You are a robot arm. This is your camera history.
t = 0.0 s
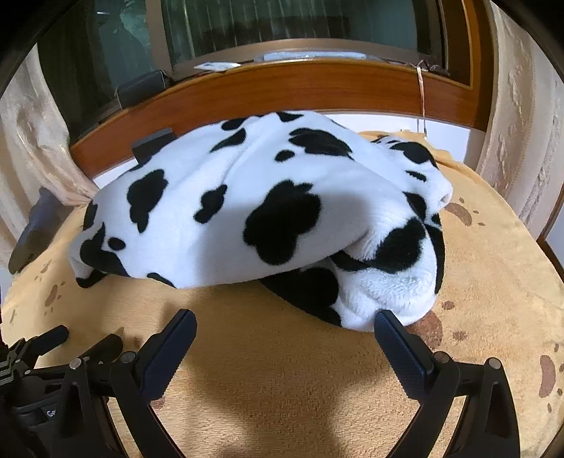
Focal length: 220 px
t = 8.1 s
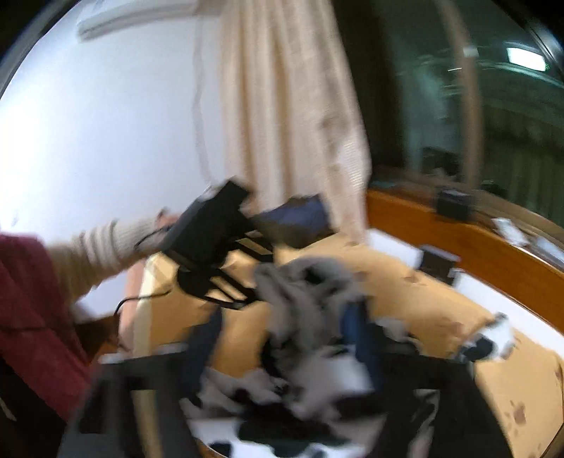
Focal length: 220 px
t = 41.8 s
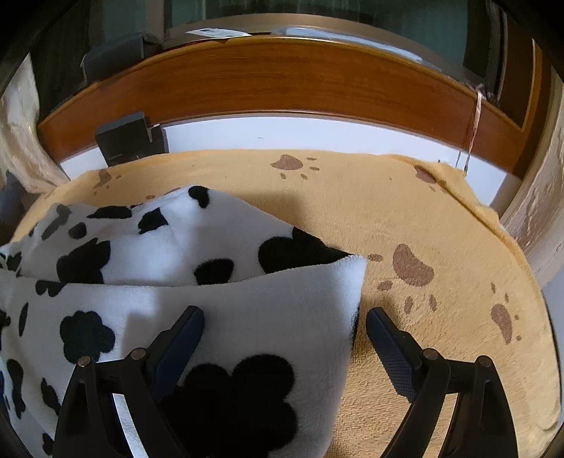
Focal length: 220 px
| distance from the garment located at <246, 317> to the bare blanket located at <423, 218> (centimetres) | 20.0 |
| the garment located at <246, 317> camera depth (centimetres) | 10.4 |
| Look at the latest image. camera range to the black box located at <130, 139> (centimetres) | 23.1 |
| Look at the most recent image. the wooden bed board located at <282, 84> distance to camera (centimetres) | 21.4 |
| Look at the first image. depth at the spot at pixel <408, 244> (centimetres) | 8.6 |
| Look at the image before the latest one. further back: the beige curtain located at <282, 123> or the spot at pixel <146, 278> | beige curtain located at <282, 123> |
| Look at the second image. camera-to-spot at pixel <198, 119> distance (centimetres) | 98.6 |
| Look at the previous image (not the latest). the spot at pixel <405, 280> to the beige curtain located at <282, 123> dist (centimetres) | 71.2 |
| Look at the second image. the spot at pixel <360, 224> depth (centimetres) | 61.5 |
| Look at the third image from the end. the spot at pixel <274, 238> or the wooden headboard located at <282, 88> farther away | wooden headboard located at <282, 88> |
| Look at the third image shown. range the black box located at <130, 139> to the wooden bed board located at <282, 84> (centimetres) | 23.0 |
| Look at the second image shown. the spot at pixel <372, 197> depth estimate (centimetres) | 54.6 |
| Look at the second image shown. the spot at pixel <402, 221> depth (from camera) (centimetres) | 48.3 |
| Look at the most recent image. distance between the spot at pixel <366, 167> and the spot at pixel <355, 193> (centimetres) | 6.9 |
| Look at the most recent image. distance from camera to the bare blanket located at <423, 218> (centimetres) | 19.5 |
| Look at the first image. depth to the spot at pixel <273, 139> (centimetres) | 18.0 |
